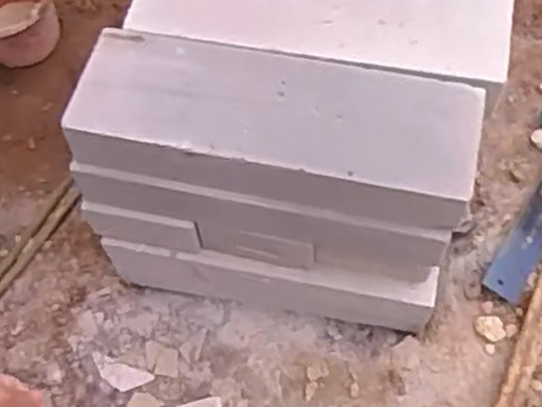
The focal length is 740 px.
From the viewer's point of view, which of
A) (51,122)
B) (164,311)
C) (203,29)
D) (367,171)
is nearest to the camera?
(367,171)

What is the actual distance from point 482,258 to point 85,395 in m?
0.83

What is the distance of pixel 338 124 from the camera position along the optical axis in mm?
1073

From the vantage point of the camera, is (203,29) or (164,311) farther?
(164,311)

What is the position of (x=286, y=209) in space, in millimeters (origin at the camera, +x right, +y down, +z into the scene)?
(24, 9, 1126)

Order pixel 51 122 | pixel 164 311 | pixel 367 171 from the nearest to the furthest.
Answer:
pixel 367 171
pixel 164 311
pixel 51 122

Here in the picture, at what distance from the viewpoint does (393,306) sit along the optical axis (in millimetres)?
1324

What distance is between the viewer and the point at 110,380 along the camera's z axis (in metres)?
1.48

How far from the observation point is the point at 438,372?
1.36 m

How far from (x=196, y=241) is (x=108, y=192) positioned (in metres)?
0.18

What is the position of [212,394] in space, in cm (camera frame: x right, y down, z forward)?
(-11.3, 36.5, 140.9)

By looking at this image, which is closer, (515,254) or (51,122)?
(515,254)

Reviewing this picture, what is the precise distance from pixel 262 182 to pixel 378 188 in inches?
6.71

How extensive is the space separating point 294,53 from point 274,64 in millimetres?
37

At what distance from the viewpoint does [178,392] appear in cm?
144.6

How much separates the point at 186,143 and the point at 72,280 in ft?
2.13

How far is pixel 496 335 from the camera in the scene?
1.36 m

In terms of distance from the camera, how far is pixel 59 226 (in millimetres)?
1624

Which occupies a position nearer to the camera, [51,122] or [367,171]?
[367,171]

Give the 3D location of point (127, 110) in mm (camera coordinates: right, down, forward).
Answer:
(-214, -139, 1104)

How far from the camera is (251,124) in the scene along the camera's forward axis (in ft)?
3.54

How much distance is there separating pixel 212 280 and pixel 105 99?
42.4cm

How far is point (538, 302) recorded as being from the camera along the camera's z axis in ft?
4.50
